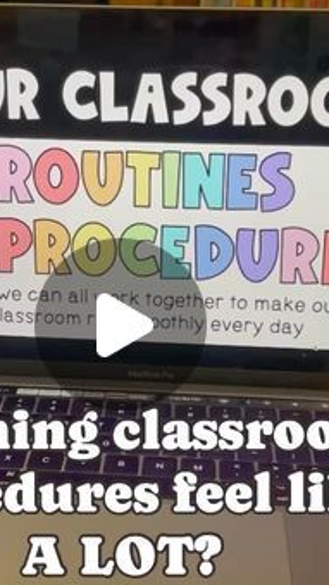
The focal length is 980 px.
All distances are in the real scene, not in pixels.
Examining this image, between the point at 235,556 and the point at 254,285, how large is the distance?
0.81ft

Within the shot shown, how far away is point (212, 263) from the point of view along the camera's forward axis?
2.47ft

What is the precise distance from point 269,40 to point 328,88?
2.2 inches

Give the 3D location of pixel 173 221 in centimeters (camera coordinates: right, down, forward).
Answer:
(1, -5, 74)

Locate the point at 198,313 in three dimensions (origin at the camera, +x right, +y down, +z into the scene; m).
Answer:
(0.03, 0.02, 0.76)

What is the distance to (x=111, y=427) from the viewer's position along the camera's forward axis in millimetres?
684

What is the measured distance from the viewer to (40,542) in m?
0.57

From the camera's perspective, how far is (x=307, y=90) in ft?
2.38

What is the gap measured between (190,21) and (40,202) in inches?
6.8

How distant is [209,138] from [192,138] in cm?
1

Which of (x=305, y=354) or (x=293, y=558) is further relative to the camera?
(x=305, y=354)

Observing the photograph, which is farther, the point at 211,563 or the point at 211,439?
the point at 211,439

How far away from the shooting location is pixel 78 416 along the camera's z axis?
0.69 meters

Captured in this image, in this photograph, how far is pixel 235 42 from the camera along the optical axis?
0.73 m

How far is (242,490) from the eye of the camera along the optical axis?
2.02ft

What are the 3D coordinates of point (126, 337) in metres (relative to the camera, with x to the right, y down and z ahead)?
(-0.03, 0.03, 0.75)

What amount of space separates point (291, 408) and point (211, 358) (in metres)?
0.08

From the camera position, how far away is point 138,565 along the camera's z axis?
1.82 feet

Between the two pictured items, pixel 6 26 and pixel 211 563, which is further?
pixel 6 26

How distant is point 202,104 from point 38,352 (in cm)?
22

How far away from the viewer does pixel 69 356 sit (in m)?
0.75
